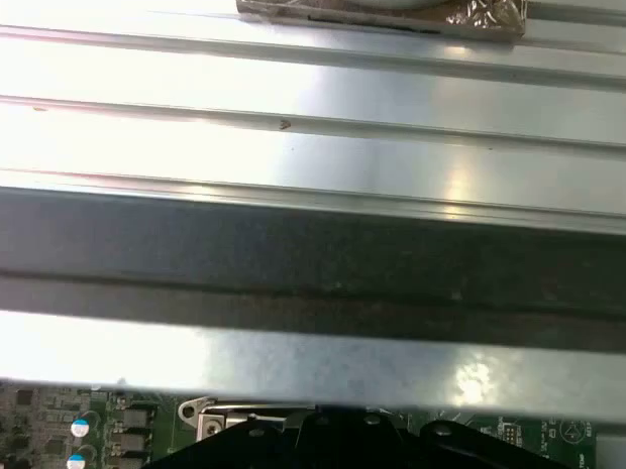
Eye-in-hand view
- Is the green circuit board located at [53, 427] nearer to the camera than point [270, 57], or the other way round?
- The green circuit board located at [53, 427], it seems.
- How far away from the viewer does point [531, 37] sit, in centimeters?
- Somewhere near 23 centimeters.
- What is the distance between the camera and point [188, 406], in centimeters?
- Somewhere near 18 centimeters.
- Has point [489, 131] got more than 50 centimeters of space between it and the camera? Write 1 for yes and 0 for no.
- 0
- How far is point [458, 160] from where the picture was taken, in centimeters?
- Point [458, 160] sits about 22 centimeters away.
